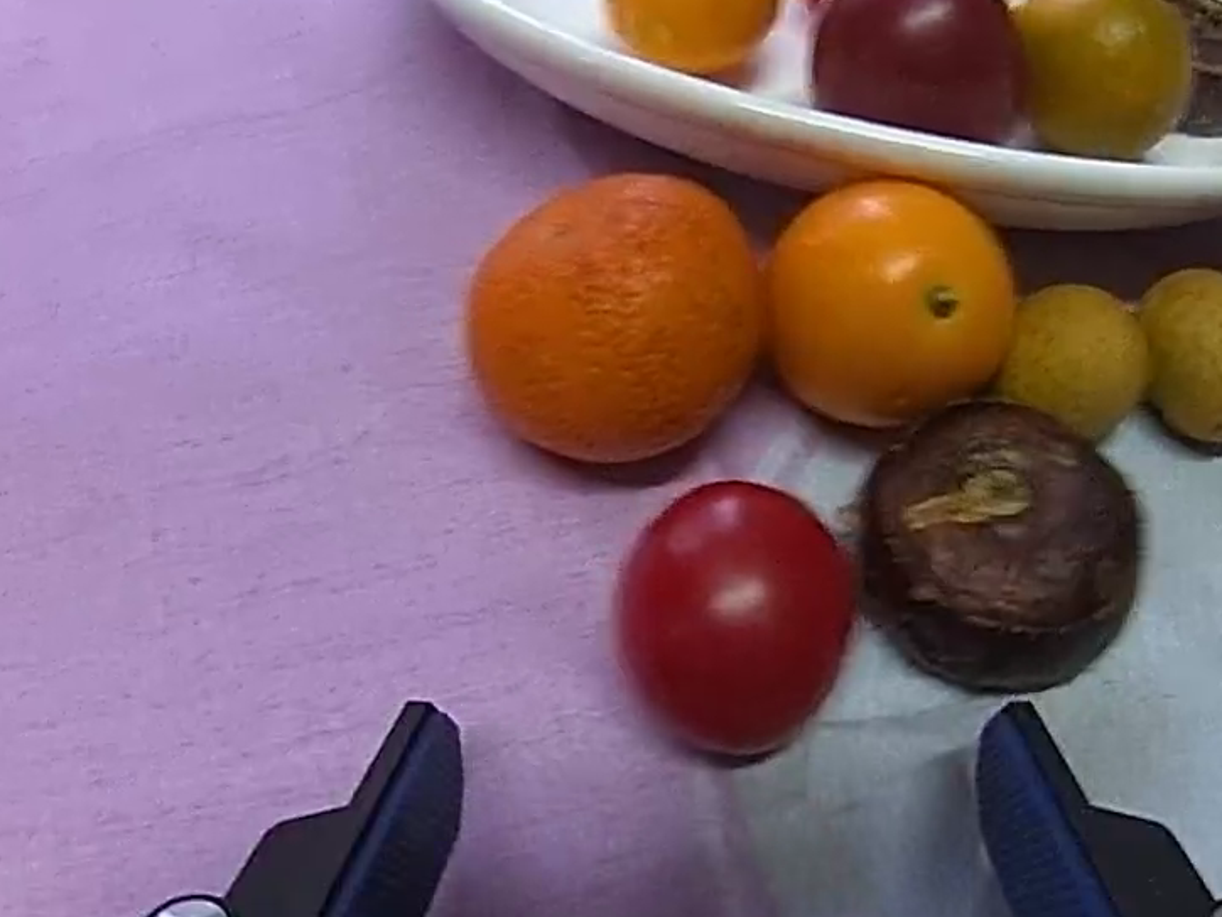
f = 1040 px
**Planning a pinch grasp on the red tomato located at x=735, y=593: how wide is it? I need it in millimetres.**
29mm.

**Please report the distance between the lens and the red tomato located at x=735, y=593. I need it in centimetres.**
11.8cm.

